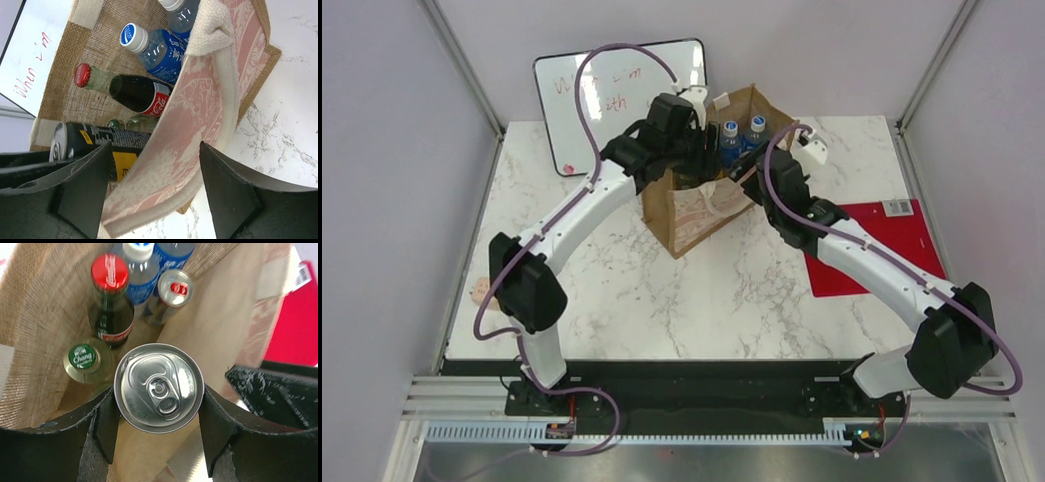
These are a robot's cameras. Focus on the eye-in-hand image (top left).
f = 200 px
distance from fingertips to the can at column 95, row 141 ... 2 inches
